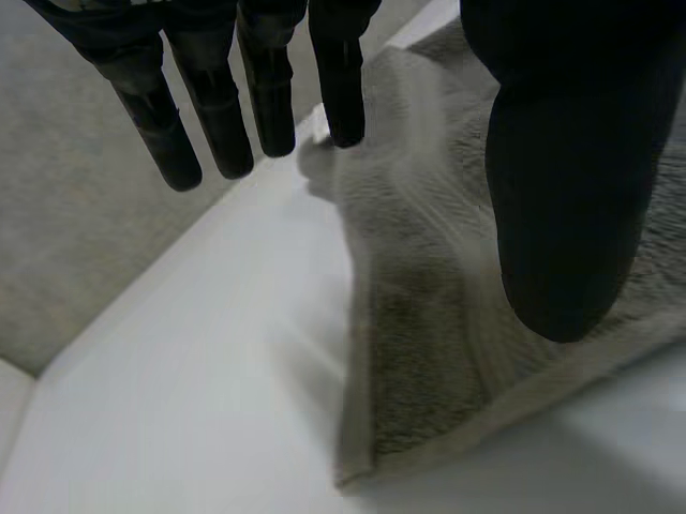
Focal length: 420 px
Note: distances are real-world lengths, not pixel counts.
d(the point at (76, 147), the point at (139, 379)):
0.422 m
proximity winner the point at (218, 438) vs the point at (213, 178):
the point at (218, 438)
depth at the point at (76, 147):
0.629 m
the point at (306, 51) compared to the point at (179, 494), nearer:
the point at (179, 494)
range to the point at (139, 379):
0.398 m
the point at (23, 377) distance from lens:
0.626 m
